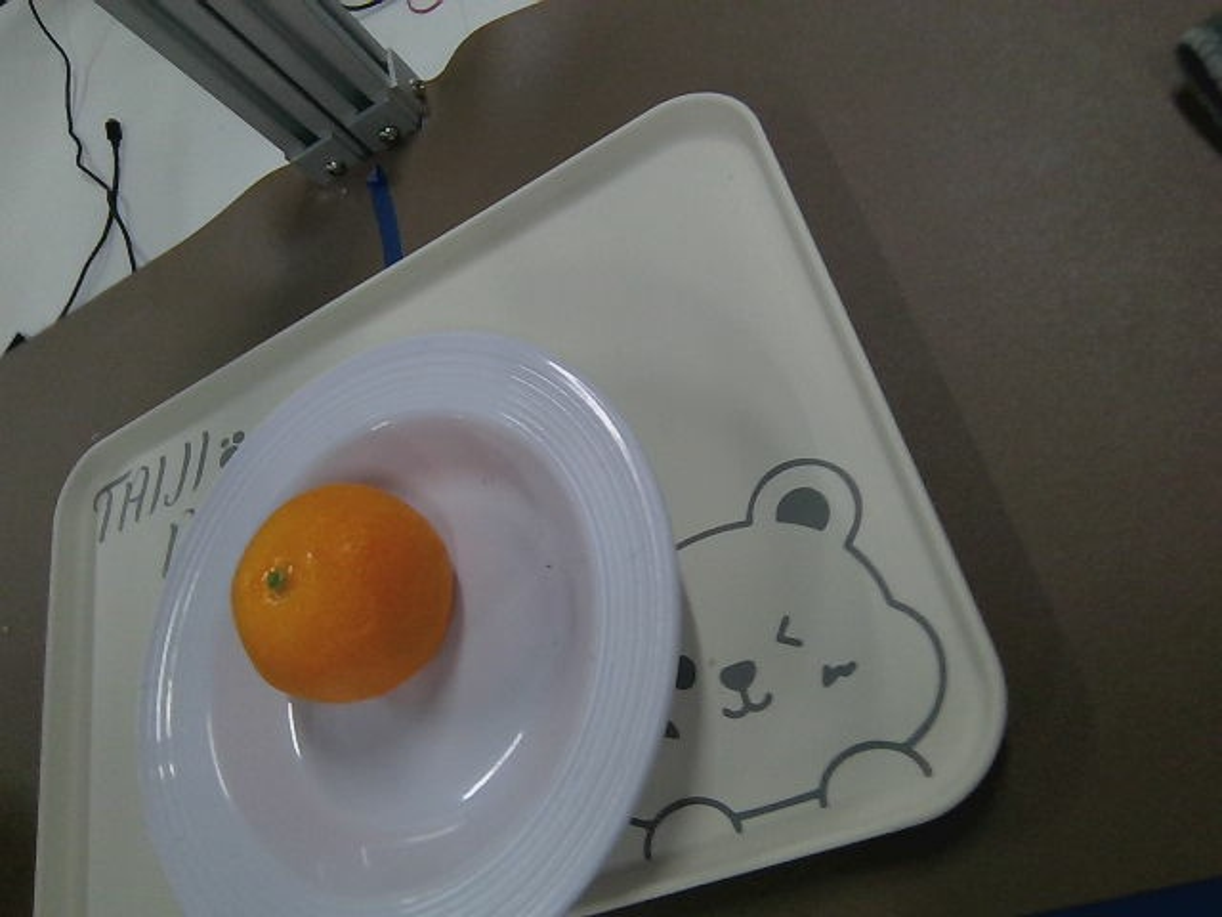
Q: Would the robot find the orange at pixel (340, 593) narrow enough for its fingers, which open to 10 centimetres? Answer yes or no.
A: yes
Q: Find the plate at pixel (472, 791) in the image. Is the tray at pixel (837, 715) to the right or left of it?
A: right
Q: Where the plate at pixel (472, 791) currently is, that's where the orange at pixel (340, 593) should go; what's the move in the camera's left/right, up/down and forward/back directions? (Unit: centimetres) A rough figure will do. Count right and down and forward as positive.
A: [3, 7, 3]
